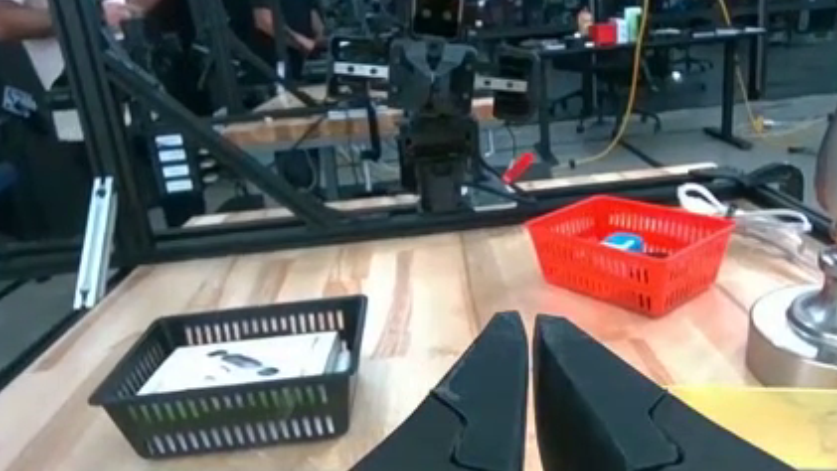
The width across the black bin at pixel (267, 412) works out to 159mm.
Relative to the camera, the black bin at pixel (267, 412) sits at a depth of 388mm.
